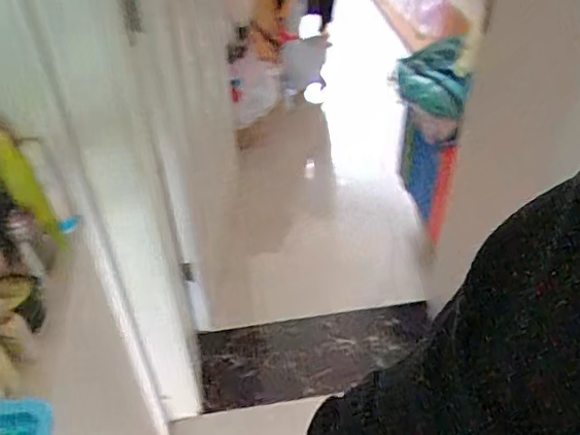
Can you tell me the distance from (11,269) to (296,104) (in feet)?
7.067

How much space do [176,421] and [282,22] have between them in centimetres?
173.4

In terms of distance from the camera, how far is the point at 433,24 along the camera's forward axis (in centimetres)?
266.2

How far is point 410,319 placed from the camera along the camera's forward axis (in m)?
1.714

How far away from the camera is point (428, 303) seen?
5.585ft

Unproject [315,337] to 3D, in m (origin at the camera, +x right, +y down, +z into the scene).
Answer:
(0.077, 0.359, 1.728)

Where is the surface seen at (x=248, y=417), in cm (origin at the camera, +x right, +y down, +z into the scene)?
(-11.1, 54.0, 155.1)

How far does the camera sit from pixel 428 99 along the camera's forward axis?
180.8 centimetres

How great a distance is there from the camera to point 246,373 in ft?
5.595

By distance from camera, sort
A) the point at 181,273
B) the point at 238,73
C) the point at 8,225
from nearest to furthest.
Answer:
the point at 8,225, the point at 181,273, the point at 238,73

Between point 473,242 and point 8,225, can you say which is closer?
point 8,225

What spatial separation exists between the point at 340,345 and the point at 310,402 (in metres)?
0.204

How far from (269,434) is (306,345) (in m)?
0.295

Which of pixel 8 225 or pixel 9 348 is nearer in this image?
pixel 9 348

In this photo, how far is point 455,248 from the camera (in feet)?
5.159

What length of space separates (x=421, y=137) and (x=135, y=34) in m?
0.913

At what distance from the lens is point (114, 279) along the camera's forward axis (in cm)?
155.0

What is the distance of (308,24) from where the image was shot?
2.810 m

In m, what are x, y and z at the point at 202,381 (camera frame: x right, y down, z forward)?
(-0.252, 0.472, 1.651)

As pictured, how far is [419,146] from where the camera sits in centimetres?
183.0

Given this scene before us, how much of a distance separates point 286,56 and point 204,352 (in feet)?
5.053

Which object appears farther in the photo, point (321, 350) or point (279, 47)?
point (279, 47)

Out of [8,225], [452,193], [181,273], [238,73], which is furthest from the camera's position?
[238,73]
